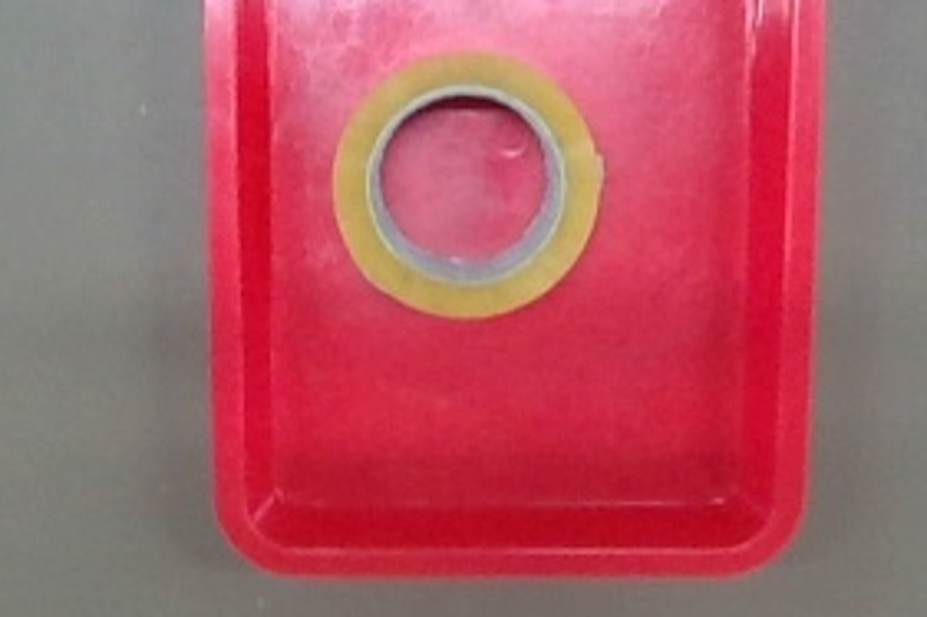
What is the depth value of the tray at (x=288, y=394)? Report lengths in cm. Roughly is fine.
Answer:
roughly 59 cm
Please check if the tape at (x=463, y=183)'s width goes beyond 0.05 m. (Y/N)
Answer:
Y
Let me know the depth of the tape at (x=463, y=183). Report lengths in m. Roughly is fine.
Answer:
roughly 0.58 m
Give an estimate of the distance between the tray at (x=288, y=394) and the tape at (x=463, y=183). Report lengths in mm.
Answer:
roughly 127 mm
